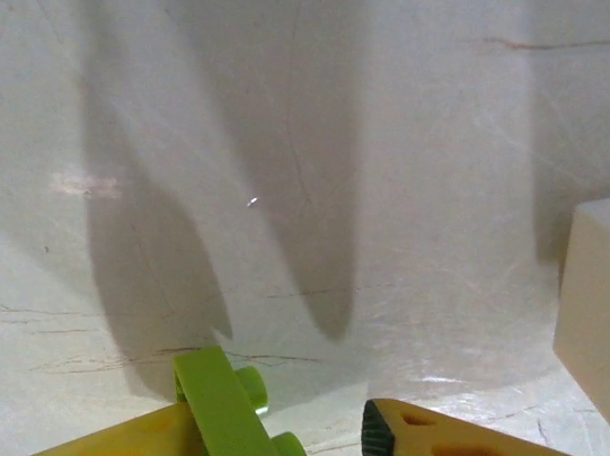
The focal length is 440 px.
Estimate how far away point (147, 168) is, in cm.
6.9
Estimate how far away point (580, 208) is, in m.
0.069
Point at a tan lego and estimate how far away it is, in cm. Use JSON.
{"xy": [601, 312], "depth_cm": 6.7}
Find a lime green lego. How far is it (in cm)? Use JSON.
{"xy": [235, 437], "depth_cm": 6.6}
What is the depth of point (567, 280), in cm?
7.5
